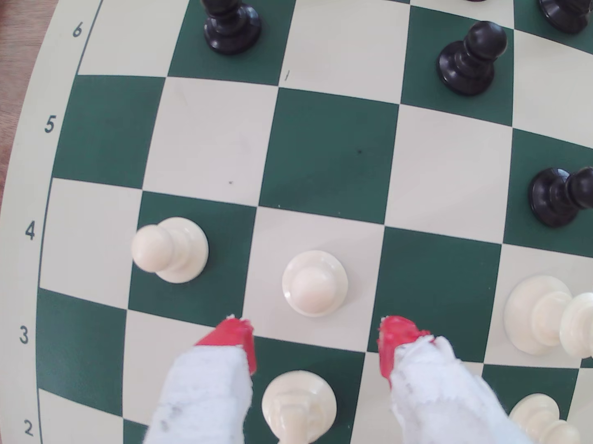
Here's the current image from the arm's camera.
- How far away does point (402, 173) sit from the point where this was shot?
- 14 cm
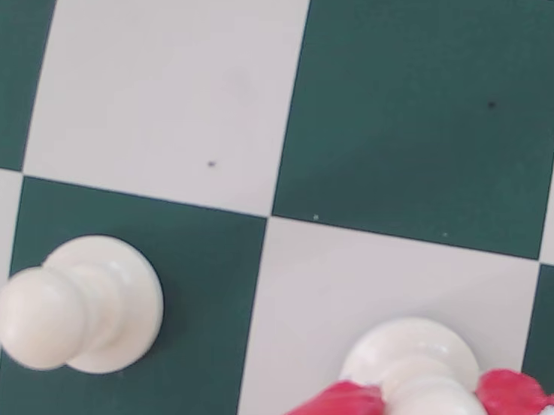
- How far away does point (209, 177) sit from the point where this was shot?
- 13 cm
